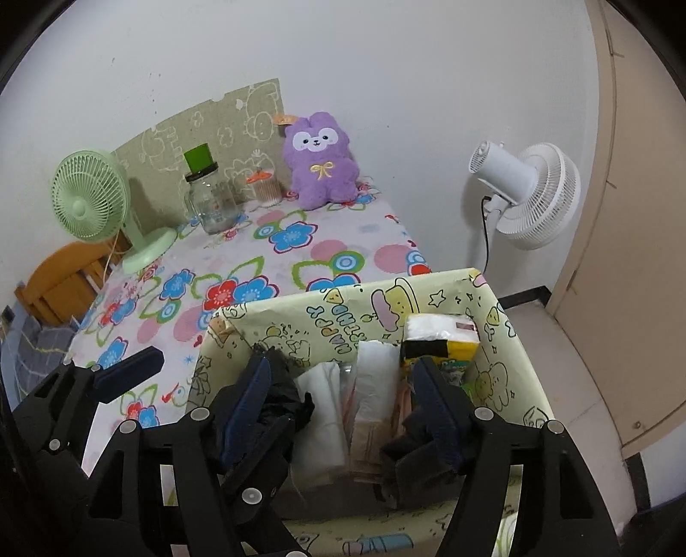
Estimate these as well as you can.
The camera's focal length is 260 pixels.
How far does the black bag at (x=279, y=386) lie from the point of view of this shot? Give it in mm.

165 mm.

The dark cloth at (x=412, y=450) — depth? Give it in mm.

111 mm.

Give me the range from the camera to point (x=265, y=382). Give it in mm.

106 mm.

